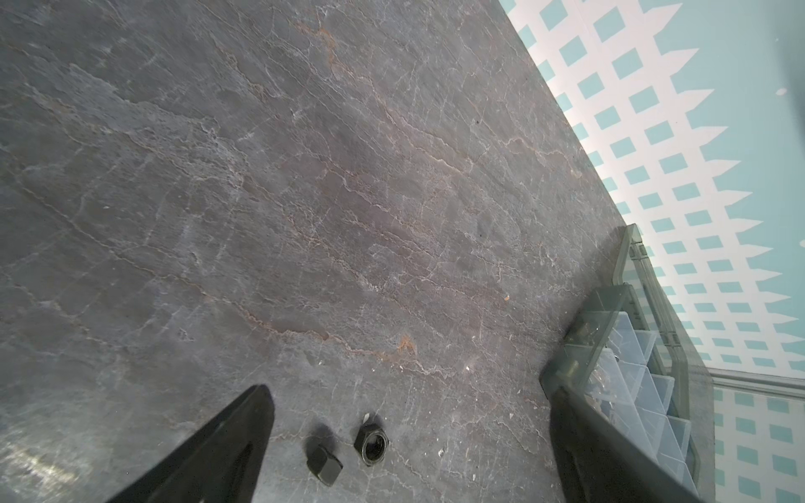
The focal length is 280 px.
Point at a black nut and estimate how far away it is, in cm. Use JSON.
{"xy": [373, 441], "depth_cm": 20.6}
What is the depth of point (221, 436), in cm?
7.6
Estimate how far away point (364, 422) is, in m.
0.208
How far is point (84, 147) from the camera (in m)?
0.151
